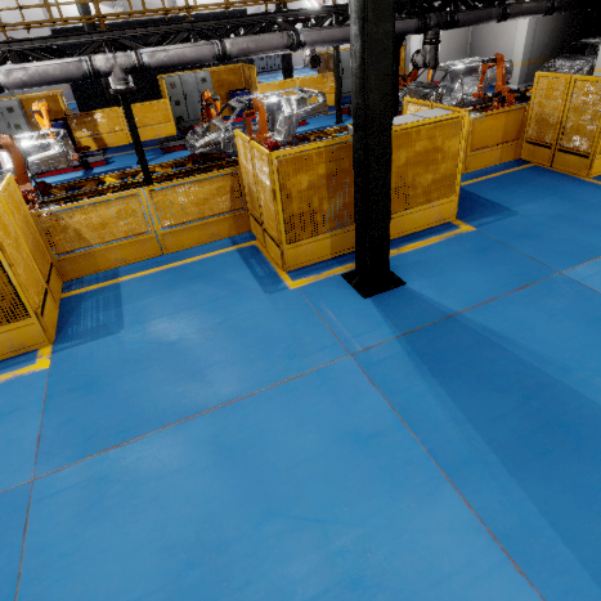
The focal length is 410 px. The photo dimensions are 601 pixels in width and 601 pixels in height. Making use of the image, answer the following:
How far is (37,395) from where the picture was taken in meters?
5.75

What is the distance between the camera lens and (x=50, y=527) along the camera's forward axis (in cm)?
432

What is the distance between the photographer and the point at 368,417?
499cm

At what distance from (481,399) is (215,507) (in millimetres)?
3216

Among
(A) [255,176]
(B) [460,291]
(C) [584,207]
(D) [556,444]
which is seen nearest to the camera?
(D) [556,444]

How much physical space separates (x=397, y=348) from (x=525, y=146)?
8.67m

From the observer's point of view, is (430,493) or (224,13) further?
(224,13)

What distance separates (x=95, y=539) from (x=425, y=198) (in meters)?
7.40

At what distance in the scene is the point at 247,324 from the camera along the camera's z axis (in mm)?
6554

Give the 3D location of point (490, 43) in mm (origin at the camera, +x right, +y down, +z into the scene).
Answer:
(9475, -12846, 19374)

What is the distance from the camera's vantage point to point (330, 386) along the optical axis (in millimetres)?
5415

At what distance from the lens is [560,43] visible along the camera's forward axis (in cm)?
1860

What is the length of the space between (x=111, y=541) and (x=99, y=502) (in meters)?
0.46

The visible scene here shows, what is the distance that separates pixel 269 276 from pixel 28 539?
4854 mm

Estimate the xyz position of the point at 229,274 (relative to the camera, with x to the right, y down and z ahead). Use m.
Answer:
(-1.34, -0.52, 7.79)

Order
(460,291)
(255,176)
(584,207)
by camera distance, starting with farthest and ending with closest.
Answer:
1. (584,207)
2. (255,176)
3. (460,291)

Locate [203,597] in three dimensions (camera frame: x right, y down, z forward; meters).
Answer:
(-0.82, 2.48, 3.73)

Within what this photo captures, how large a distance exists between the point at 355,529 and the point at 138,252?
663 cm

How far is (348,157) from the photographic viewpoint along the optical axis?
22.9 feet

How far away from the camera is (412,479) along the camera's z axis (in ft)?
14.3

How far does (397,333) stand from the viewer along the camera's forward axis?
6.08 meters

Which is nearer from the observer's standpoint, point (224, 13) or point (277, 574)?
point (277, 574)

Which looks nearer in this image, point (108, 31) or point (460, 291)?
point (460, 291)
